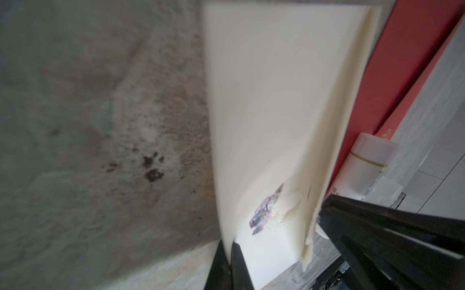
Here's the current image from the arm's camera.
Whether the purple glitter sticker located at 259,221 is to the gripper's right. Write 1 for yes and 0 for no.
1

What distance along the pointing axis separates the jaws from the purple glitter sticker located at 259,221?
About 1.9 cm

